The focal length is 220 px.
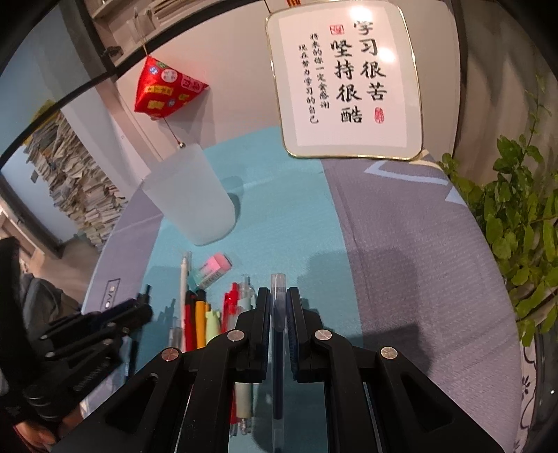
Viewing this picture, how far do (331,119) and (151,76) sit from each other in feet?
1.54

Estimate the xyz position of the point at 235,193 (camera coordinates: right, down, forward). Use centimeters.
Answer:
(-5.6, -6.1, 28.5)

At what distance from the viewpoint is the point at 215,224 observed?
0.741 ft

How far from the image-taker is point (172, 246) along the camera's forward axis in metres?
0.26

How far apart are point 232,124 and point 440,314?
2.161 feet

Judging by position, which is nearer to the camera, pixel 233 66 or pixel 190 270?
pixel 190 270

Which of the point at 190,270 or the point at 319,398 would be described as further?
the point at 190,270

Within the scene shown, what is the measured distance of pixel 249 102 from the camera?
518 mm

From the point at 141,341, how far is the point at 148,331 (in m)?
0.02

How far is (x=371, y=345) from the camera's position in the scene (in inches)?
5.16

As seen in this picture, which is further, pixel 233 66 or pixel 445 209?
pixel 233 66

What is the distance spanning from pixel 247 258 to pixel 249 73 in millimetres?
514

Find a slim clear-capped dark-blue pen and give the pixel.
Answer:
[278, 335]

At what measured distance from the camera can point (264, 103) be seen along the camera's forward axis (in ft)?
1.71

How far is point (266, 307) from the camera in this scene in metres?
0.10

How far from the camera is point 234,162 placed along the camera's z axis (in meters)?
0.34

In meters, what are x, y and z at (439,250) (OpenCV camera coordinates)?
(0.145, 0.011, 0.153)

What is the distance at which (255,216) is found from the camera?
24.6 centimetres
